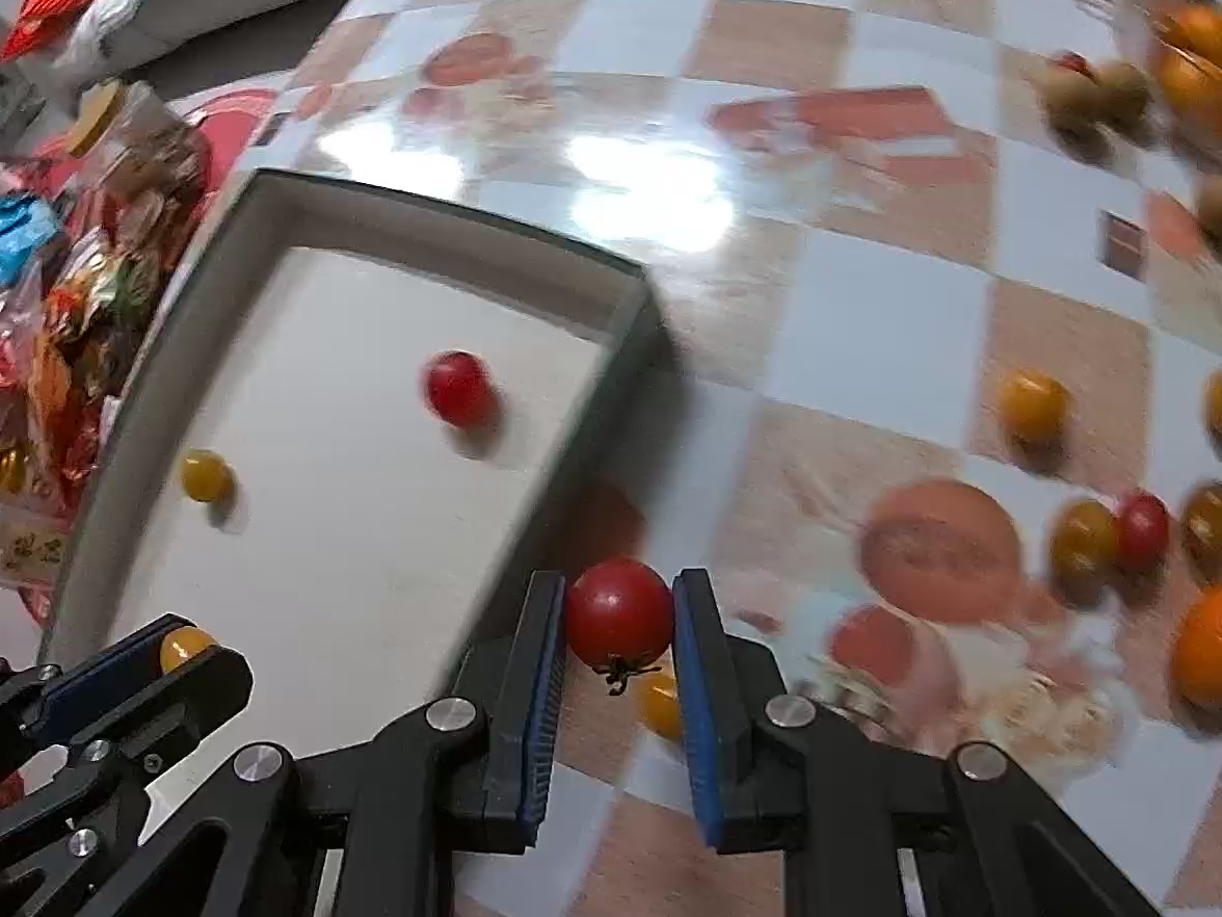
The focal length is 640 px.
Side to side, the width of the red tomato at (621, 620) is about 0.8 inches.
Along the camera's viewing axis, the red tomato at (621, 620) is 4.1 inches out.
